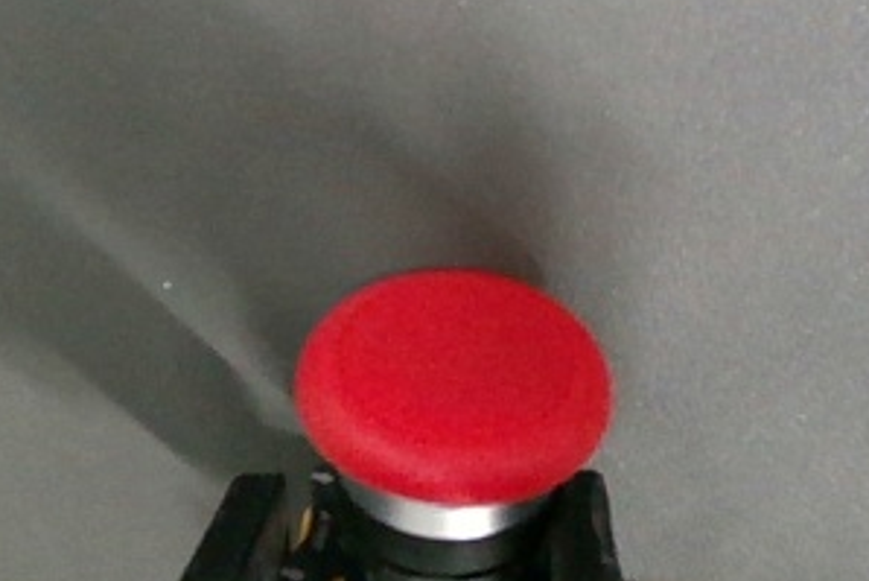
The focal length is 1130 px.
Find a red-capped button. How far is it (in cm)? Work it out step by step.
Position in the image: (453, 386)
Endpoints: (295, 386), (610, 386)
Apparent size = 610 - 295 = 315 px
Actual size ≈ 3.9 cm
Depth = focal length × actual size / apparent size = 1130 × 3.9 / 315 = 14.0 cm
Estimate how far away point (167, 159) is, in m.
0.153
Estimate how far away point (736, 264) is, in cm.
15.0
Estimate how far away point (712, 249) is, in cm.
15.0
